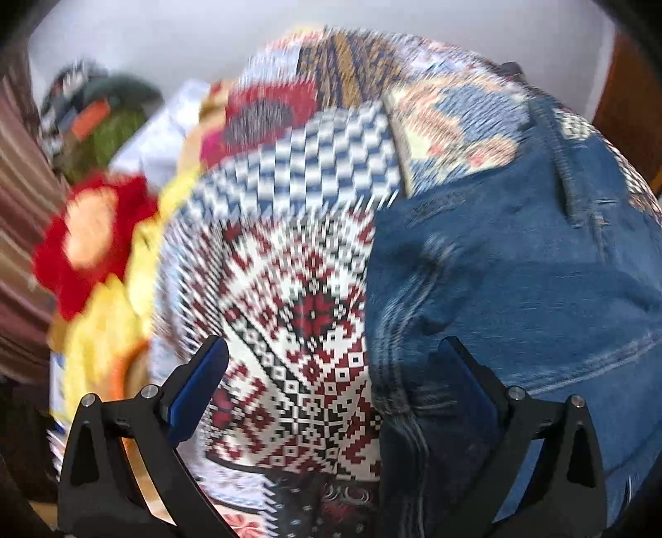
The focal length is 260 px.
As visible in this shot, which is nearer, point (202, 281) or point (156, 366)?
point (156, 366)

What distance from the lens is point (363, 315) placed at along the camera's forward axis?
0.179 m

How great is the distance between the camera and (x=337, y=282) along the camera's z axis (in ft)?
0.637

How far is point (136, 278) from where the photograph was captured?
20.7cm

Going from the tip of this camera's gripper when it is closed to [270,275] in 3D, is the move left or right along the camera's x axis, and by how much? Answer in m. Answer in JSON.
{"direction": "left", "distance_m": 0.051}

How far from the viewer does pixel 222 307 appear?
0.199m

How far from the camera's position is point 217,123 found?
355mm

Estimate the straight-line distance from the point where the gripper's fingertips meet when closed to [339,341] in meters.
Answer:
0.050

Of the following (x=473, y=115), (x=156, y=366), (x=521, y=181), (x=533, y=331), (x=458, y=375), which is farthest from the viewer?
(x=473, y=115)

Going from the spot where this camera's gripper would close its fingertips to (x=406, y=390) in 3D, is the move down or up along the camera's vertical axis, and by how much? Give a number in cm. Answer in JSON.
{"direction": "down", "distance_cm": 3.4}

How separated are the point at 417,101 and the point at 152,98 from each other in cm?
154.2

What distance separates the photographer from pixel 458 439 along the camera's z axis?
0.098m

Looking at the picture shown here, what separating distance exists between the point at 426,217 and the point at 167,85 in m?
1.582

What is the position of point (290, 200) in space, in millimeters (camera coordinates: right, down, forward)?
(-38, -60, 223)

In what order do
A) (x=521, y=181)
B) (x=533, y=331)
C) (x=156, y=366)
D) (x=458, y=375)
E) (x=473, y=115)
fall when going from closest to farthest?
(x=458, y=375)
(x=533, y=331)
(x=521, y=181)
(x=156, y=366)
(x=473, y=115)

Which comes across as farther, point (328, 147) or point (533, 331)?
point (328, 147)

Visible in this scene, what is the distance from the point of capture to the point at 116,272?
0.922ft

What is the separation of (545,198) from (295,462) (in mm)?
276

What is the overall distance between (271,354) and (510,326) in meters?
0.167

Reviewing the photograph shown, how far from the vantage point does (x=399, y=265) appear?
0.526 ft

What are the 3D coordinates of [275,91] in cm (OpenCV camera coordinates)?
(-9.4, -29.4, 34.5)

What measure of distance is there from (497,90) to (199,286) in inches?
16.47

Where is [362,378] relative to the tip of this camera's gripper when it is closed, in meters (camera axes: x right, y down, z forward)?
(0.021, 0.042, 0.032)

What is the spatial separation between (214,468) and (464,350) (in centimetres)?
21.1

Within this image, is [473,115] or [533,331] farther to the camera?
[473,115]

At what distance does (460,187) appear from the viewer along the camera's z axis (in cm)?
15.5

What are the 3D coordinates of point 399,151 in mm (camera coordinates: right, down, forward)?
(63, -107, 213)
